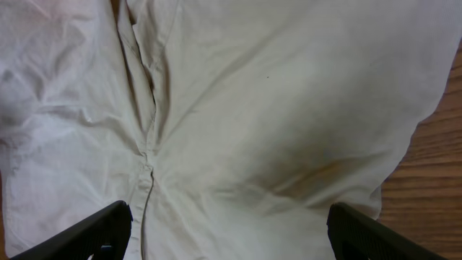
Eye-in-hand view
### What's the remaining forward stroke to the pale cloth at x=225, y=112 (mm)?
158

### In the left-right direction, how far is the pale cloth at x=225, y=112 from the fingers (mm)? Count left as positive.
+4

